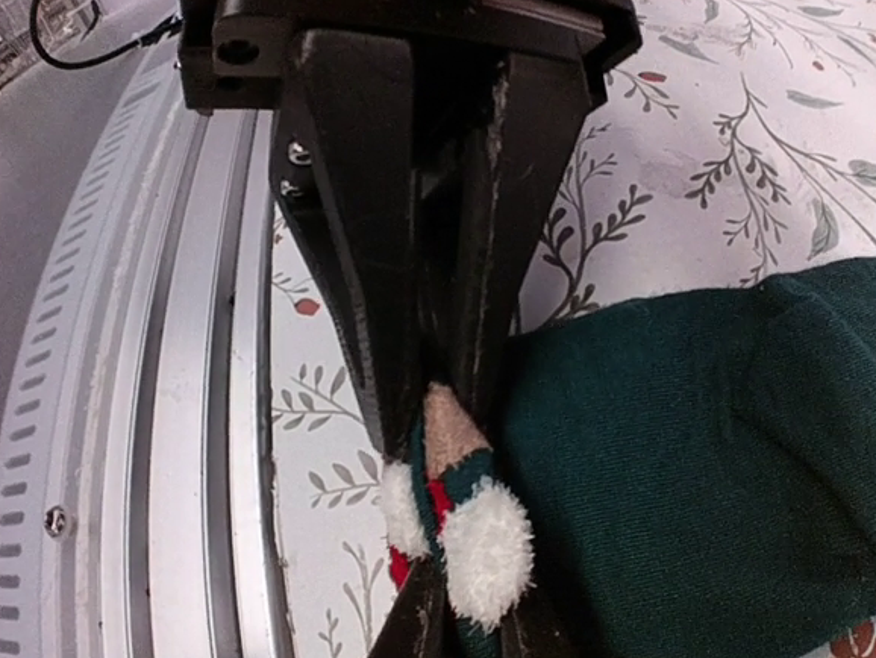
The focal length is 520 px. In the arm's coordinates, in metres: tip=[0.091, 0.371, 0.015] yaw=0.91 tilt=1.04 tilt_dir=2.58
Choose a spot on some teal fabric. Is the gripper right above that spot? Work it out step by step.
Teal fabric: pixel (723, 458)
Spot straight below the gripper: (478, 577)
Offset right in the picture ≈ 0.051 m
Offset up in the picture ≈ 0.017 m
Picture right, in the arm's axes = (cos(yaw), sin(yaw)) = (cos(0.91), sin(0.91)) = (0.614, 0.790)
Picture up, in the arm's axes = (-sin(yaw), cos(yaw)) = (-0.790, 0.614)
Move = offset right × picture right + offset up × picture up = 0.051 × (0.614, 0.790) + 0.017 × (-0.790, 0.614) = (0.018, 0.051) m
Goal = tip + move = (0.091, 0.371) + (0.018, 0.051) = (0.109, 0.422) m
Distance to move = √(0.018² + 0.051²) = 0.054 m
Lined up (within 0.02 m)? 0.054 ≥ 0.02, so no
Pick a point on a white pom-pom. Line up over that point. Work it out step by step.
White pom-pom: pixel (487, 534)
Spot straight below the gripper: (478, 577)
Offset right in the picture ≈ 0.007 m
Offset up in the picture ≈ 0.006 m
Picture right, in the arm's axes = (cos(yaw), sin(yaw)) = (cos(0.91), sin(0.91)) = (0.614, 0.790)
Picture up, in the arm's axes = (-sin(yaw), cos(yaw)) = (-0.790, 0.614)
Move = offset right × picture right + offset up × picture up = 0.007 × (0.614, 0.790) + 0.006 × (-0.790, 0.614) = (0.000, 0.009) m
Goal = tip + move = (0.091, 0.371) + (0.000, 0.009) = (0.091, 0.380) m
Distance to move = √(0.000² + 0.009²) = 0.009 m
Lined up already (within 0.02 m)? 0.009 < 0.02, so yes
